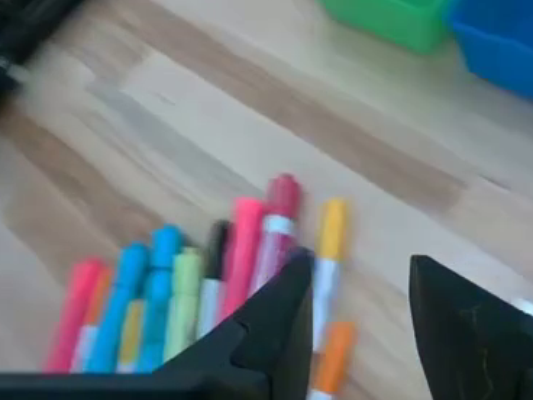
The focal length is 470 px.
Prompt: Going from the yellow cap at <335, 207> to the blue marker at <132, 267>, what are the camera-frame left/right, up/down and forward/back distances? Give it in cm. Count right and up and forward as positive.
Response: [-12.5, -3.7, 1.2]

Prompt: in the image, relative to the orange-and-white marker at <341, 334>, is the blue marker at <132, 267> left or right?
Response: left

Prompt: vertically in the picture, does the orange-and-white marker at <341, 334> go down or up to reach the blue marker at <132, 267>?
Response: up

